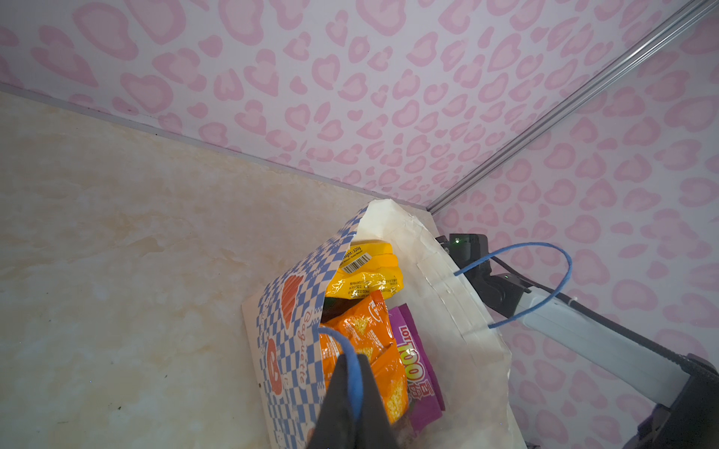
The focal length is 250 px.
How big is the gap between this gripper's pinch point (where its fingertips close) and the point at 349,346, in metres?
0.007

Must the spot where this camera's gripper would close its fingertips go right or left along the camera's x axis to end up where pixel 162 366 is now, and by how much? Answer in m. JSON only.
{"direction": "left", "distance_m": 0.242}

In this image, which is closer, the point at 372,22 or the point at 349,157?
the point at 372,22

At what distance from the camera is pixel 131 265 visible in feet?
1.171

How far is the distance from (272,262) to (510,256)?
28.53 inches

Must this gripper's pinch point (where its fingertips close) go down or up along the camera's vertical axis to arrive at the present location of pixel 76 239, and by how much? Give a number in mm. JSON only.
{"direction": "up", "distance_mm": 32}

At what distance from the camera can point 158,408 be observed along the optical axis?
0.304 meters

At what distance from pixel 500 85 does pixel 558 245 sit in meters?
0.440

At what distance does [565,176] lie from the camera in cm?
70.4

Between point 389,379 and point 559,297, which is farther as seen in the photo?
point 559,297

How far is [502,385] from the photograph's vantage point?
26.4 centimetres

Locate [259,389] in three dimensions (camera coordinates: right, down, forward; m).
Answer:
(-0.133, 0.227, 0.370)

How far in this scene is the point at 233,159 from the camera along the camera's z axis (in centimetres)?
55.4

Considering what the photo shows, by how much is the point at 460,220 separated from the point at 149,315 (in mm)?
917

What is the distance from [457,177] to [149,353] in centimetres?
91.6

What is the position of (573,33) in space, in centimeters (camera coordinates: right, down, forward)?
(49.6, -39.5, 55.5)

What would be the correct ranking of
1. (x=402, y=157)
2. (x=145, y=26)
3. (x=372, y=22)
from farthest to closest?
(x=402, y=157), (x=372, y=22), (x=145, y=26)

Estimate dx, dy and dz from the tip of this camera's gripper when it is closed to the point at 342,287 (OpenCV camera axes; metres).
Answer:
(-0.009, 0.021, 0.214)

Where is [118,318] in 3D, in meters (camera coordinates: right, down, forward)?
(-0.299, 0.113, 0.323)

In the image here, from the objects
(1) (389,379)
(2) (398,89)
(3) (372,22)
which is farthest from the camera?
(2) (398,89)

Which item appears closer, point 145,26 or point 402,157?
point 145,26

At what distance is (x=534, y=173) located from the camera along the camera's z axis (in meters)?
0.761

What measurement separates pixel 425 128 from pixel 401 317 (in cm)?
50.8

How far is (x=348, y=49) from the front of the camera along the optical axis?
474mm

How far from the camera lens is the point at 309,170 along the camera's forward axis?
2.301ft

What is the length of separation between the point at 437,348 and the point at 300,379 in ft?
0.671

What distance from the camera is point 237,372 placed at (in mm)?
368
